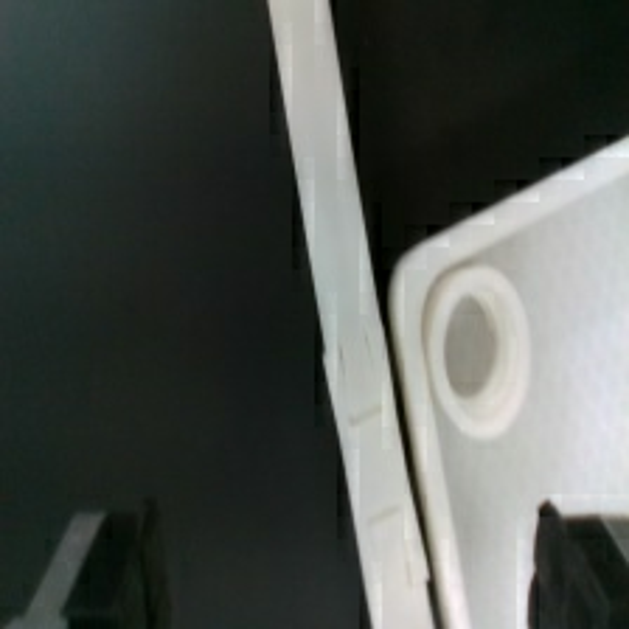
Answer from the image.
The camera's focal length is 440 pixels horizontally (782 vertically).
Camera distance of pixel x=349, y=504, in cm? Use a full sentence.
The z-distance from the camera to pixel x=349, y=504 is 18.4 centimeters.
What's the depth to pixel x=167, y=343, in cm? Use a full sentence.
Measured from the camera, pixel x=167, y=343 is 19.0 centimeters away.
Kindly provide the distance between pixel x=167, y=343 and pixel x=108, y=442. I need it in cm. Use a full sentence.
The estimated distance from pixel x=108, y=442 to pixel x=167, y=343 is 3.5 centimeters.
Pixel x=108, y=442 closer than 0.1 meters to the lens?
No.
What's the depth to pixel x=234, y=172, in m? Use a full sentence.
Measured from the camera, pixel x=234, y=172 is 0.187 meters away.
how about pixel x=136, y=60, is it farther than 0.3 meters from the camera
No.
